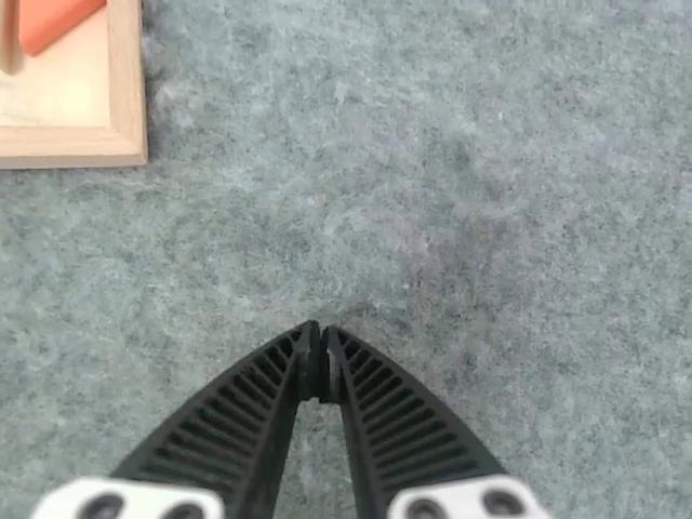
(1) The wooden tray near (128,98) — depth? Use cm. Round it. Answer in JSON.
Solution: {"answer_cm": 15}
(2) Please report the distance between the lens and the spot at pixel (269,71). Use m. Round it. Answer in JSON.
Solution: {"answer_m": 0.17}
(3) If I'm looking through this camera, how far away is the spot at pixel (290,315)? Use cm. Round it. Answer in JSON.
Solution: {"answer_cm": 15}
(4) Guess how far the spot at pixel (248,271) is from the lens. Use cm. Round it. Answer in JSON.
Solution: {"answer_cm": 15}
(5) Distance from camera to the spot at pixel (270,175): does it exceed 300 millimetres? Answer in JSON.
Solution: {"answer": false}
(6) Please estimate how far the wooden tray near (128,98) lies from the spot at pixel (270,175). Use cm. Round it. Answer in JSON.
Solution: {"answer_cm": 5}
